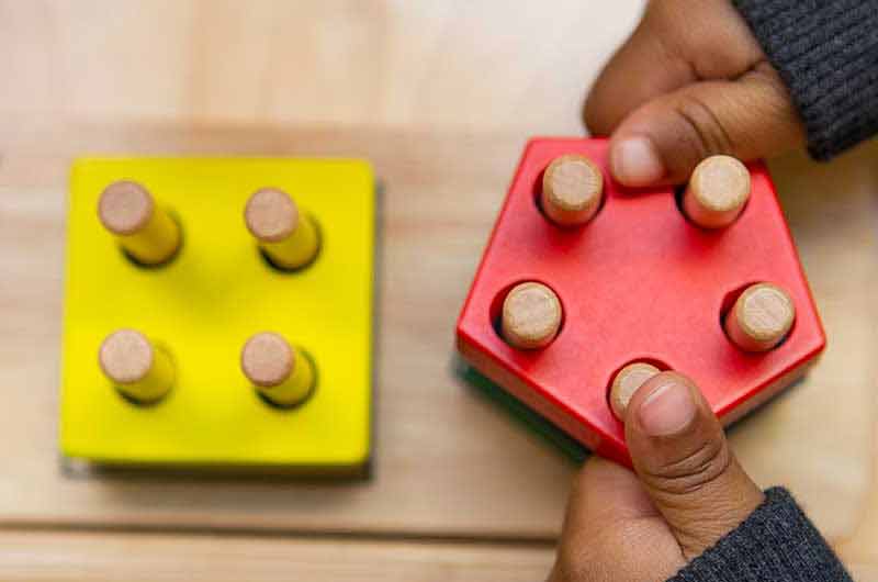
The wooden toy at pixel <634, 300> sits 290 mm from the camera.
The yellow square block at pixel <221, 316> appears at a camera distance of 301 mm.
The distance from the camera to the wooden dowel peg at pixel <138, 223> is 288 mm.
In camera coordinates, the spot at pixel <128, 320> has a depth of 303 mm.
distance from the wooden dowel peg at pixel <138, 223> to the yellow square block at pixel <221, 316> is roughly 25 mm
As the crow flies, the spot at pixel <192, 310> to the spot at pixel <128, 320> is 13 mm.
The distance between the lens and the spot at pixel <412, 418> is 315 mm.
